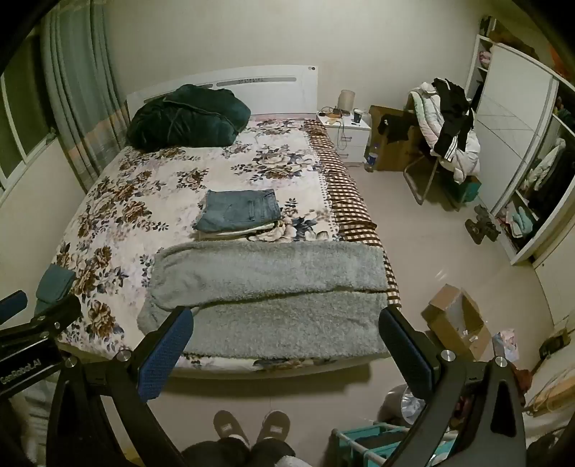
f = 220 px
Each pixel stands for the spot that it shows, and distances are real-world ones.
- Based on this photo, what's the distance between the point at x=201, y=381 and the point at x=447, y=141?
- About 220.4 cm, straight-line.
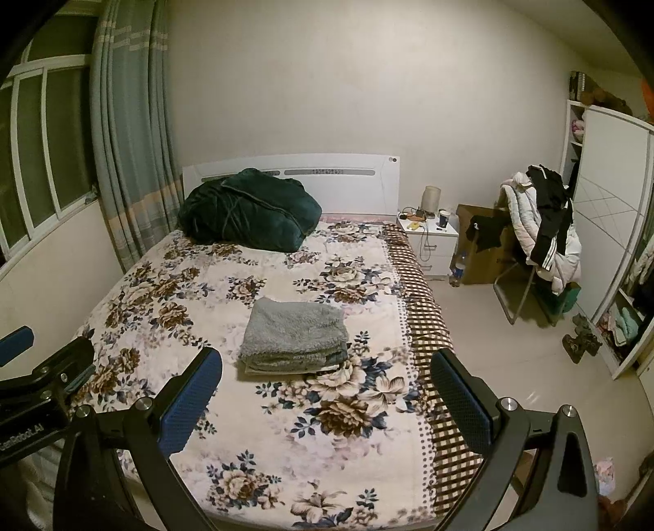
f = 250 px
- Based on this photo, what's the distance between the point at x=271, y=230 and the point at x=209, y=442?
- About 117.0 cm, straight-line.
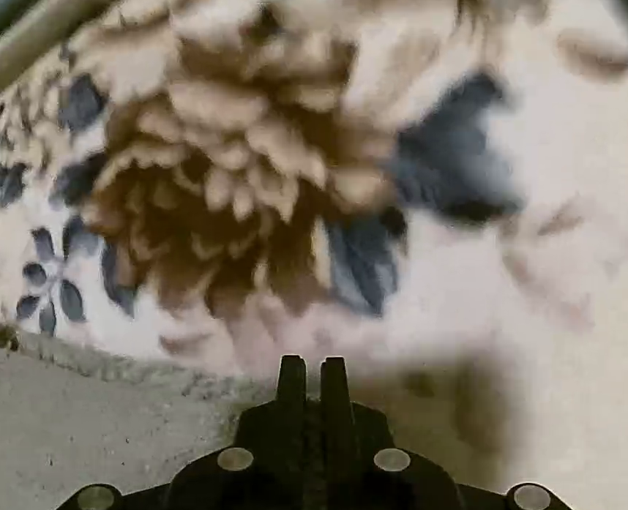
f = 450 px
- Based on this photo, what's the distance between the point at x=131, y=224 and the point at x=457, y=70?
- About 16.6 cm, straight-line.
